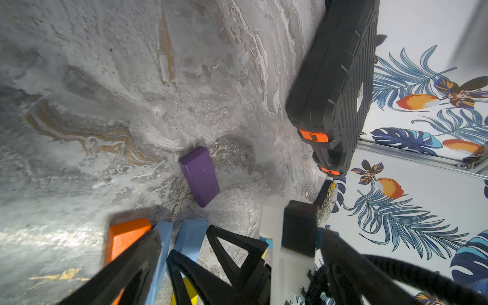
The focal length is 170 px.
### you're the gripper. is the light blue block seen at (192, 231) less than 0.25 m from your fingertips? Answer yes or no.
yes

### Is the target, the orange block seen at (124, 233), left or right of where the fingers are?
Left, I think.

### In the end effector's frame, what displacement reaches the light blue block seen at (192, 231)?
Using the gripper's own axes, the move from the fingertips to the light blue block seen at (192, 231) is 0.05 m left, 0.08 m down and 0.07 m forward.

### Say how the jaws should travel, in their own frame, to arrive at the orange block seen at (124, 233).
In the end effector's own frame, reaching the orange block seen at (124, 233) takes a move of 0.09 m left, 0.03 m down and 0.03 m forward.

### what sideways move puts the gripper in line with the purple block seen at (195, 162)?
0.04 m left to line up with the purple block seen at (195, 162).

